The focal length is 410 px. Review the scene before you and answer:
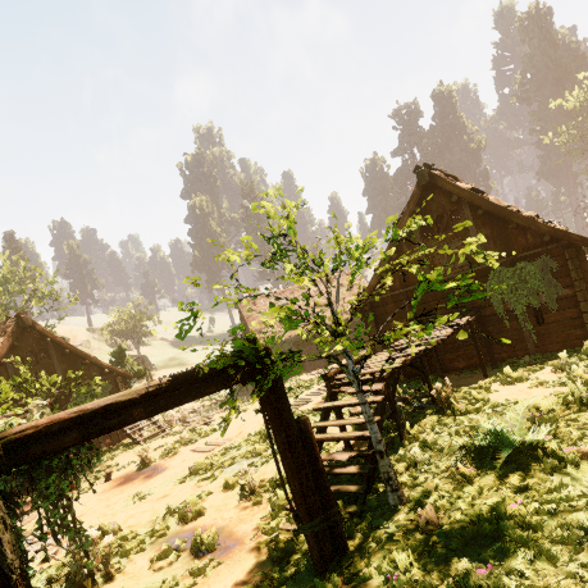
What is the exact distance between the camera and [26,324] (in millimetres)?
21129

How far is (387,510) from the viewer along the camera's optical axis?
6.36m

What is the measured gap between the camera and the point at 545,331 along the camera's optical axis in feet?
46.0

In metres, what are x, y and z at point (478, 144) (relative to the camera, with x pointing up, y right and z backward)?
(27.23, 34.16, -75.69)

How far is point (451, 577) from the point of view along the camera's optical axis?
4544 millimetres

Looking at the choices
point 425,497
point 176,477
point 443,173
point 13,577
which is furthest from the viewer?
point 443,173

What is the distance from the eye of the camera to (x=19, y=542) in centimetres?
444

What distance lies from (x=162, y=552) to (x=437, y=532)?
19.1 ft

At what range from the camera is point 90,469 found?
16.2 feet

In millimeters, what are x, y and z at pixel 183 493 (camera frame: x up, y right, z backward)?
(-5641, -3055, -11301)

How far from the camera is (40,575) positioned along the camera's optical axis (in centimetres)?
849

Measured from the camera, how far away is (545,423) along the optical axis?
6.95 metres

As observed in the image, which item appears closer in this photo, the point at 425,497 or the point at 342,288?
the point at 425,497

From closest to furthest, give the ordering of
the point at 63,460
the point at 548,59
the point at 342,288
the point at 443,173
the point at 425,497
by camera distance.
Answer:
the point at 63,460, the point at 425,497, the point at 443,173, the point at 342,288, the point at 548,59

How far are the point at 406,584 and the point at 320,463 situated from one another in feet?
6.36

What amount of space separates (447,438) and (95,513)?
1056 centimetres

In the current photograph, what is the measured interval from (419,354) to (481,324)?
211 inches

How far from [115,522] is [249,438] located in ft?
17.3

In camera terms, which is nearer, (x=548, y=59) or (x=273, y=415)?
(x=273, y=415)

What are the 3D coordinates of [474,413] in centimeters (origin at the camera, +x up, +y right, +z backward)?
(-257, 388, -839)

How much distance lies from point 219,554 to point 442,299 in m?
12.1

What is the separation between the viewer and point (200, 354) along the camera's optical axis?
6874 cm

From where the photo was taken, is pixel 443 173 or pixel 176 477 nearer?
pixel 176 477
